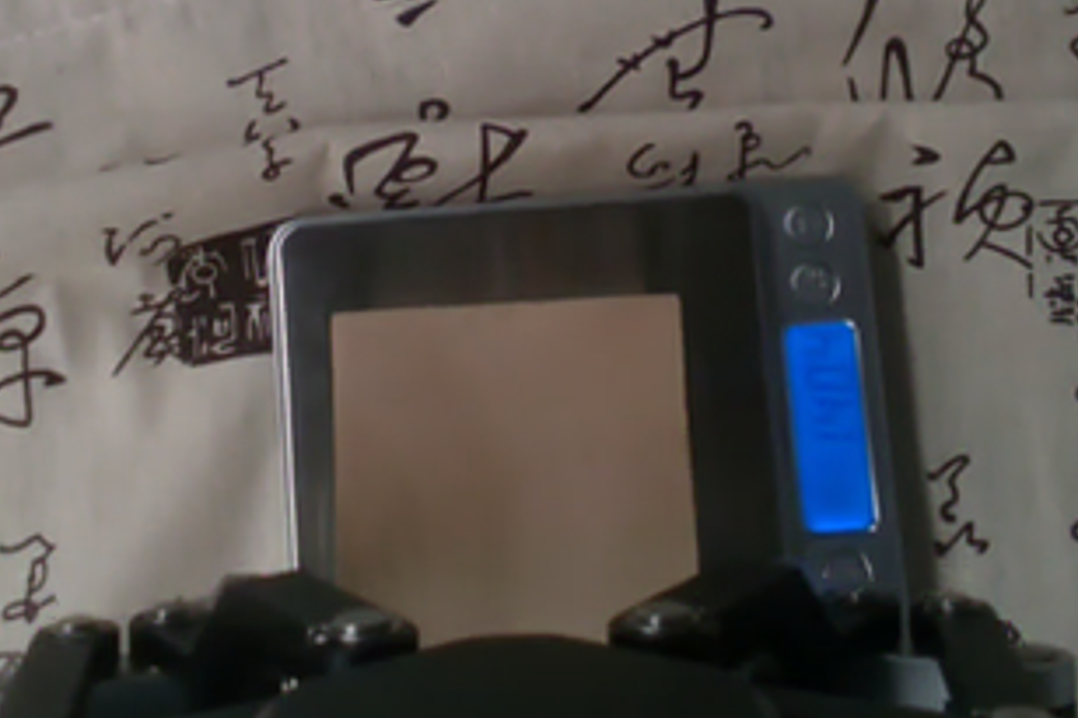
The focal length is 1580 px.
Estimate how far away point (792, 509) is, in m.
0.323
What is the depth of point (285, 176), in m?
0.324
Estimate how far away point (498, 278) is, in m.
0.326
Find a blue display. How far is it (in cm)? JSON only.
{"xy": [817, 344], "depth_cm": 32.8}
